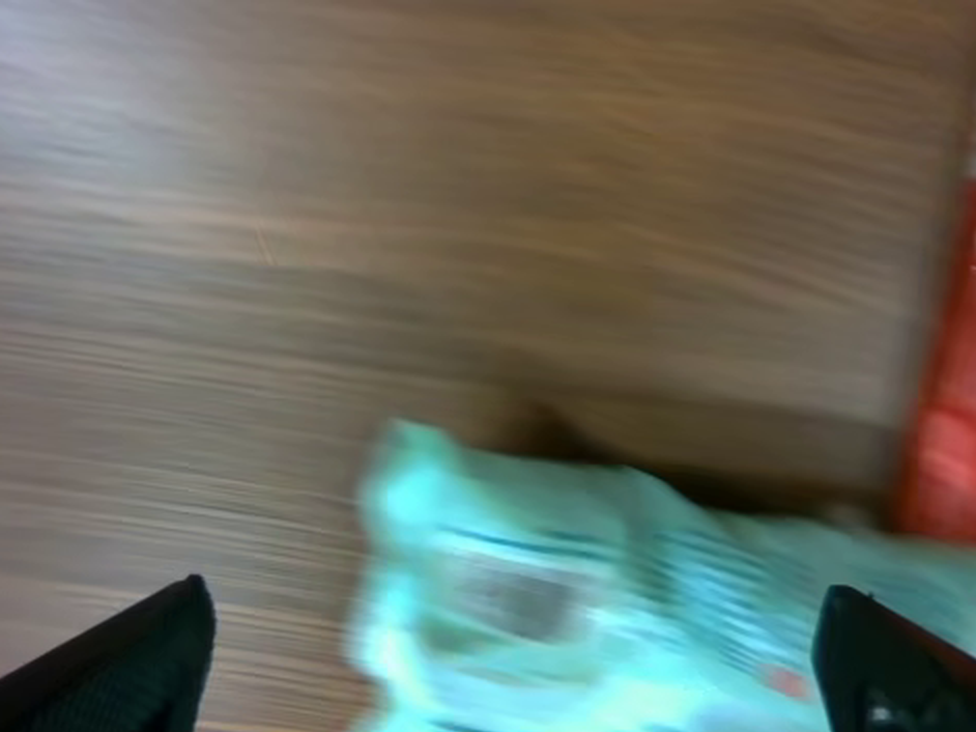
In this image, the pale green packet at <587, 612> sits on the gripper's right.
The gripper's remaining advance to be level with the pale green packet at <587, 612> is 1.4 inches.
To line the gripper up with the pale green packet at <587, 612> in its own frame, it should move 0.6 inches to the right and 1.4 inches down.
